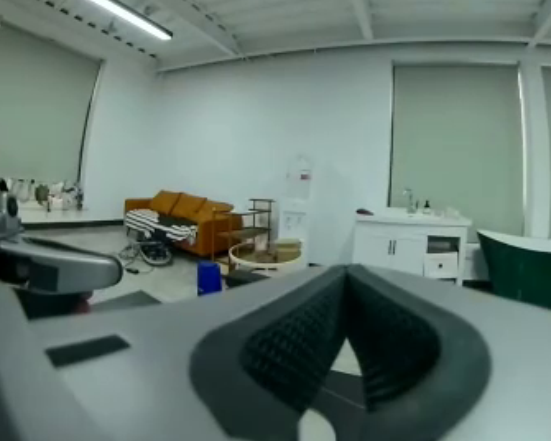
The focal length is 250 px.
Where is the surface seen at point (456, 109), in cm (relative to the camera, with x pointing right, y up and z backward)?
(201.3, 116.2, -209.2)

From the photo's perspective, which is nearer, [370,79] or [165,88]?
[370,79]

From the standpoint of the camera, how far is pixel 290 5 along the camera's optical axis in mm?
2052

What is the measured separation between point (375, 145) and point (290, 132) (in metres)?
1.124

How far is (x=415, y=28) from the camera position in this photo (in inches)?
73.94

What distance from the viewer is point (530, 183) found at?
5.771 feet

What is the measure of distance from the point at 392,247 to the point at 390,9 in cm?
248.4

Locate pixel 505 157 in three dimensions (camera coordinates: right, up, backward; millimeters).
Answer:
(2481, 532, -1912)

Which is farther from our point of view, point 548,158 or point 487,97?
point 487,97

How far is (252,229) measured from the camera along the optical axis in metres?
3.195

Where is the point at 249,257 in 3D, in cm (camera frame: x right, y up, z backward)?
(-22.3, -31.3, -222.5)

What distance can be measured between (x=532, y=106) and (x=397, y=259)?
2287 mm

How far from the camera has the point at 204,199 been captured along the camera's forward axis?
367.0 centimetres

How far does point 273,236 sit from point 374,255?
55.20 inches

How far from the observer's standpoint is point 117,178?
4244mm

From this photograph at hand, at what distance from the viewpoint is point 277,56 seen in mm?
3033

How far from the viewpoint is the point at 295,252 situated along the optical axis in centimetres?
222.7

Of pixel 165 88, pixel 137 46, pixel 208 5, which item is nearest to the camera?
pixel 208 5

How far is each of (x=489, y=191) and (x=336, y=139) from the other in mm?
1900

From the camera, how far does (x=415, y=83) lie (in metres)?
2.270

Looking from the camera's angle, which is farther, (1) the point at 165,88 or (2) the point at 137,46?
(1) the point at 165,88

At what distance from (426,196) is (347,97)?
1.524m

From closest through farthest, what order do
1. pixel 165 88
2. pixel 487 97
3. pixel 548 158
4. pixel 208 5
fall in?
pixel 548 158 < pixel 487 97 < pixel 208 5 < pixel 165 88
